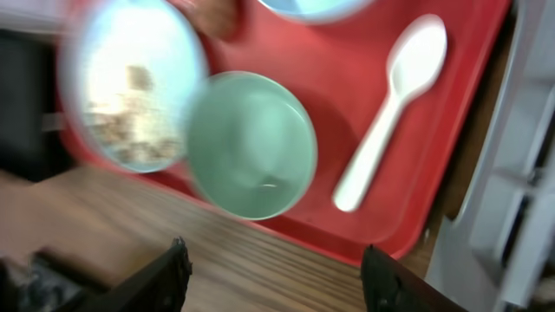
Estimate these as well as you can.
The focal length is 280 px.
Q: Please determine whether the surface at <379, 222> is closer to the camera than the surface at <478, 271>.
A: Nope
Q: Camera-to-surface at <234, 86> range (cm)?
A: 23.2
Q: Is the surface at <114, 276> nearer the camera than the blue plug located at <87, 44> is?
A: Blue plug not found
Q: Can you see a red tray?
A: Yep
